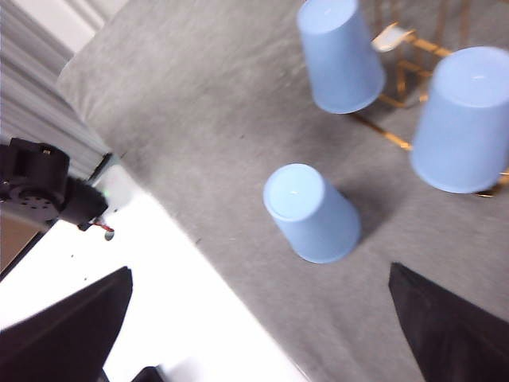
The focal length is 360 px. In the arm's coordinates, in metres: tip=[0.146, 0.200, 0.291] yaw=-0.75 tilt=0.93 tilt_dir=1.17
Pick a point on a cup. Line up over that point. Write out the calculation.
Cup: at (319, 222)
Spot straight below the gripper: (380, 342)
Error right in the picture ~ -0.026 m
Error up in the picture ~ 0.092 m
Picture right, in the arm's axes = (cos(yaw), sin(yaw)) = (cos(-0.75), sin(-0.75)) = (0.732, -0.682)
Picture up, in the arm's axes = (-sin(yaw), cos(yaw)) = (0.682, 0.732)
Move = error right * picture right + error up * picture up = -0.026 * (0.732, -0.682) + 0.092 * (0.682, 0.732) = (0.044, 0.085) m
New position = tip + move = (0.146, 0.200) + (0.044, 0.085) = (0.190, 0.285) m
Length of the move = sqrt(0.044**2 + 0.085**2) = 0.096 m
Lined up already (within 0.02 m)? 0.096 >= 0.02, so no
